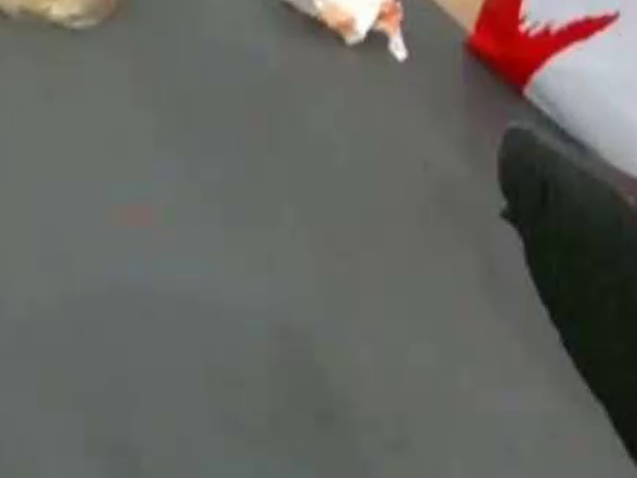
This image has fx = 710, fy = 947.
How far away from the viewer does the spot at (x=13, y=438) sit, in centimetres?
18.4 centimetres
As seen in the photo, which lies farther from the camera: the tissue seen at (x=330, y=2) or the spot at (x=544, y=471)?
the tissue seen at (x=330, y=2)
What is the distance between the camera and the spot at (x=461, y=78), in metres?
0.508 metres
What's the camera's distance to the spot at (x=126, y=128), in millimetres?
304 millimetres
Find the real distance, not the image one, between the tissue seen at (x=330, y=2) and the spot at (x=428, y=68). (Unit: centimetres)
8.1 centimetres
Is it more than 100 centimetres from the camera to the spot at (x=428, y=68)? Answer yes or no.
no
